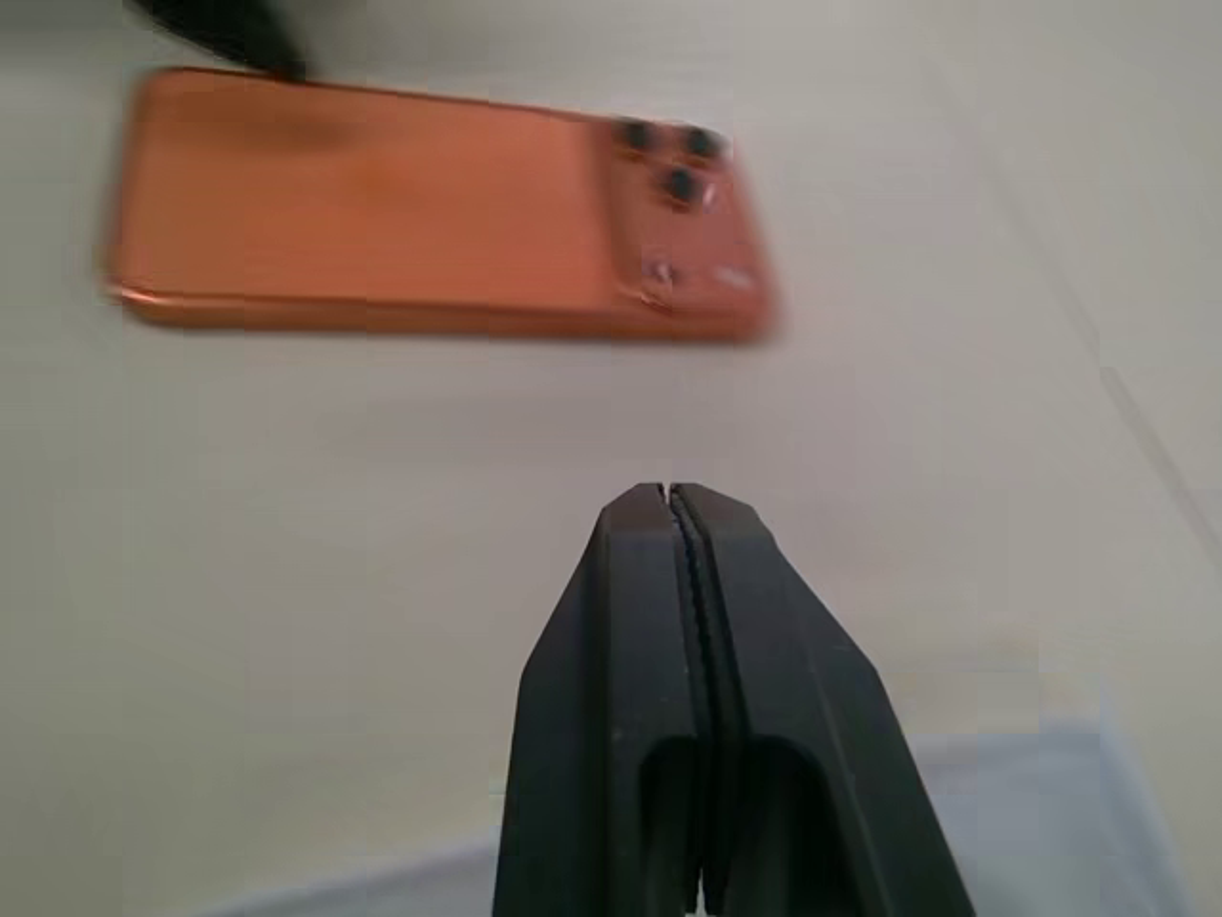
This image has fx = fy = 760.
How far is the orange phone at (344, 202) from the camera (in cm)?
21.4
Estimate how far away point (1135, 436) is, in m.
0.253
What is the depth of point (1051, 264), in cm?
28.9
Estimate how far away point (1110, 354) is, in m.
0.273
